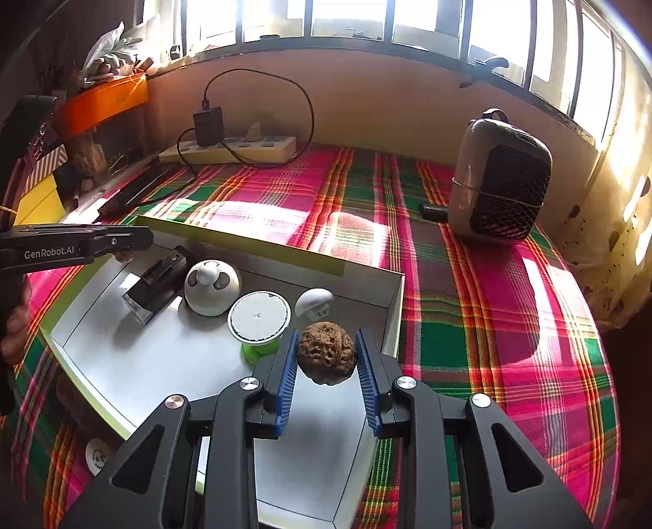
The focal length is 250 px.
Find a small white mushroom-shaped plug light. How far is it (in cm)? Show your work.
Location: (315, 303)
Opposite edges: (298, 298), (329, 309)
Size in the image = √((329 - 298)² + (309 - 298)²) = 33 px
Actual size ≈ 1.9 cm
Depth = focal length × actual size / size in the image = 250 × 1.9 / 33 = 14.4 cm
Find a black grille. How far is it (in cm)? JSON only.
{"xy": [499, 179], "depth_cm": 18.1}
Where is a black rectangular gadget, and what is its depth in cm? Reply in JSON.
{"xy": [157, 283], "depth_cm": 15.1}
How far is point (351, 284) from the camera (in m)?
0.17
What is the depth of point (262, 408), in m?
0.07
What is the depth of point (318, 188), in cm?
30.0
